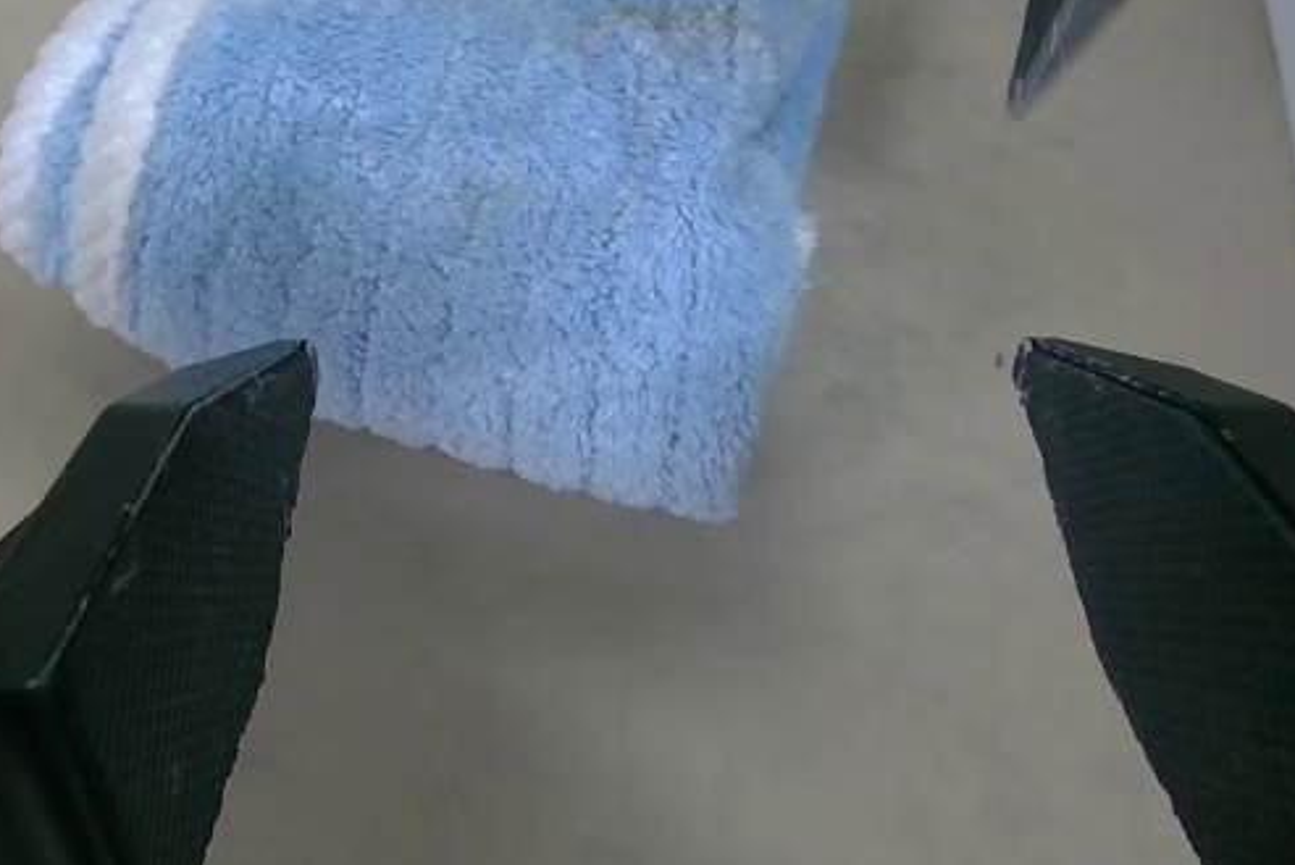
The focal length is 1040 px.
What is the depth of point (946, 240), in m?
0.205
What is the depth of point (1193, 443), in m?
0.074
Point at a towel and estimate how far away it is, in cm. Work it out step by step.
Position in the image: (432, 132)
Opposite edges: (54, 37), (801, 176)
Size in the image = sqrt((801 - 54)^2 + (176 - 37)^2) = 760 px
Actual size ≈ 11.3 cm
Distance = focal length * actual size / size in the image = 1040 * 11.3 / 760 = 15.5 cm
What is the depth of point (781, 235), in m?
0.147
